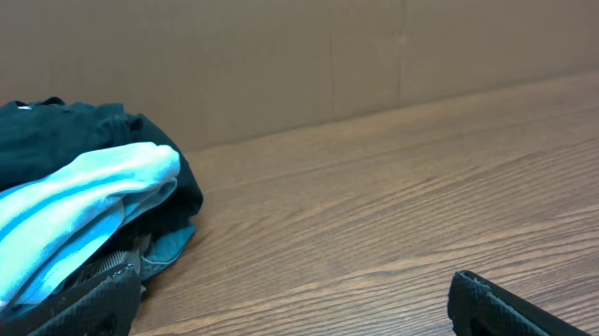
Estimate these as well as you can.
The spot at (130,50) has a depth from the camera of 49.8 cm.
The estimated distance from the spot at (87,177) to the spot at (80,297) is 21.9 cm.
The real-world distance between the spot at (21,116) and the spot at (130,50) is approximately 24.7 cm.
The picture puts the spot at (87,177) at a depth of 25.4 cm.
Subtracting the depth of the spot at (83,191) from that of the spot at (21,116) gives 4.2 cm.
